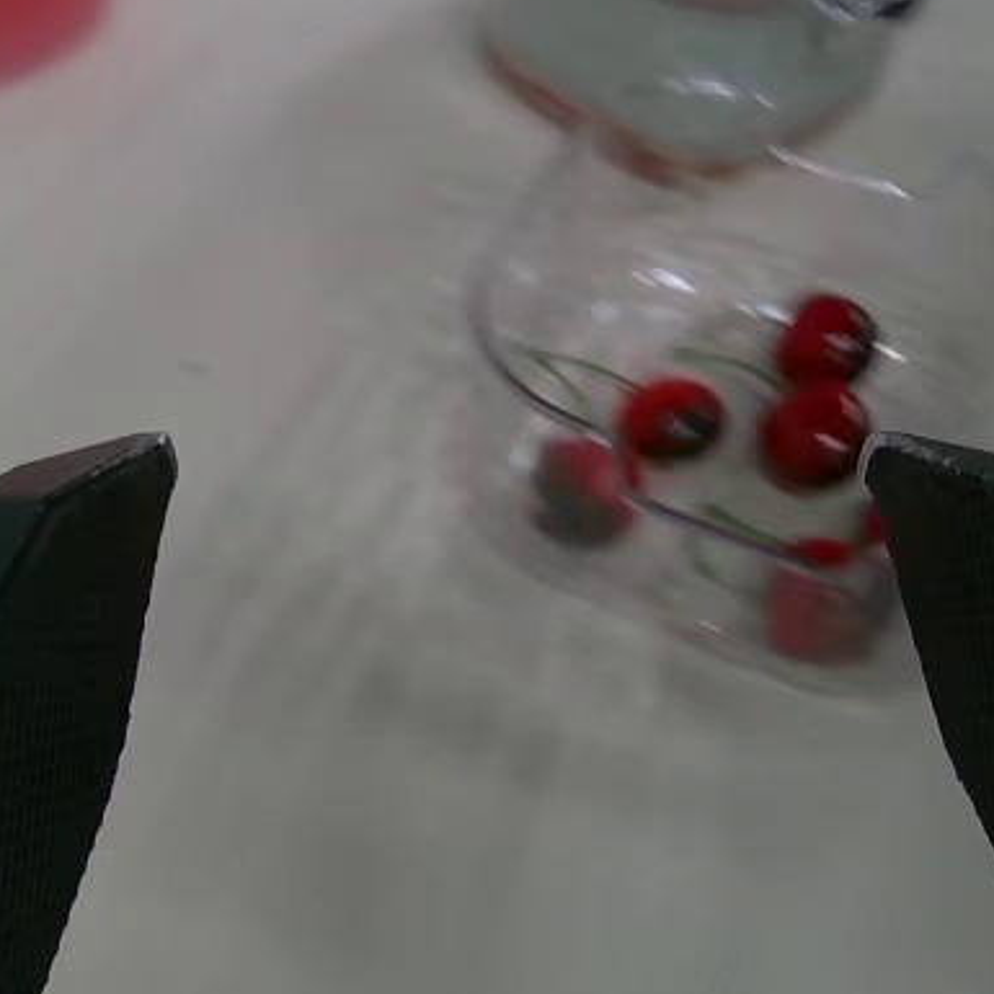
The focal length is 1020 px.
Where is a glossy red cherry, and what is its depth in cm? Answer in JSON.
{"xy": [830, 339], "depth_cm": 31.1}
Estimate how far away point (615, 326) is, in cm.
34.1
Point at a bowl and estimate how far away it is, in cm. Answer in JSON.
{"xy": [669, 432], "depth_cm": 29.4}
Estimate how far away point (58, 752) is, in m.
0.071
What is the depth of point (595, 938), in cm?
21.6
